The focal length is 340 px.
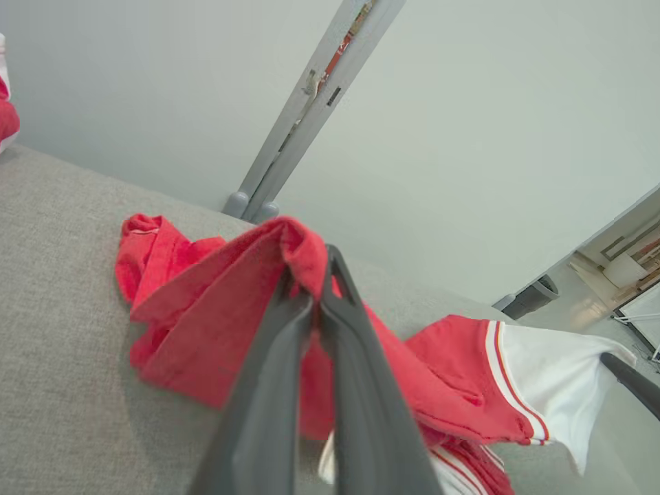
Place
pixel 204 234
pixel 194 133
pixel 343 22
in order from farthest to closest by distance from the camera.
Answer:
pixel 194 133 > pixel 343 22 > pixel 204 234

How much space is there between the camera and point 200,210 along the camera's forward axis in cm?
36.0

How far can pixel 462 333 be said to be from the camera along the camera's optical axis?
1.251ft

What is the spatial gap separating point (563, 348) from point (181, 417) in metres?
0.34

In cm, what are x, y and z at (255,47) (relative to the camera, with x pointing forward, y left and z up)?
(47.7, 11.0, 29.7)

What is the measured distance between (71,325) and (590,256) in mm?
5265

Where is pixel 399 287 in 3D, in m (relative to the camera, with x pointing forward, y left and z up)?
(0.485, -0.097, -0.055)

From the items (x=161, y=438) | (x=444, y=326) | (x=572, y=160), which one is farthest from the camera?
(x=572, y=160)

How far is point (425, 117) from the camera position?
631mm

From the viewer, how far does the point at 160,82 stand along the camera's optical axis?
475 mm

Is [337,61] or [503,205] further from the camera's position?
[503,205]

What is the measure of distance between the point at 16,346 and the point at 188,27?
1.487ft

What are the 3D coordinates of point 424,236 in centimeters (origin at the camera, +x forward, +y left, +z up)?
(86.7, -23.8, 3.0)

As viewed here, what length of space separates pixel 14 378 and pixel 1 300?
50mm

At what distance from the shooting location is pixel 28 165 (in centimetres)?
26.1

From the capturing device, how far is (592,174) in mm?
860

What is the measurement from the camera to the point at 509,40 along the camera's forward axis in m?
0.56

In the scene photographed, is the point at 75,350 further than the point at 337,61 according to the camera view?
No

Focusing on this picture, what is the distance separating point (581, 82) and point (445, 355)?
65.0 cm

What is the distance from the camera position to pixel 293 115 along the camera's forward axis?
0.57 meters

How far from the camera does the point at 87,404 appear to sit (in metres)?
0.17

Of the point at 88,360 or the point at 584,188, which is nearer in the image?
the point at 88,360

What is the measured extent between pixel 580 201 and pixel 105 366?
1108 millimetres
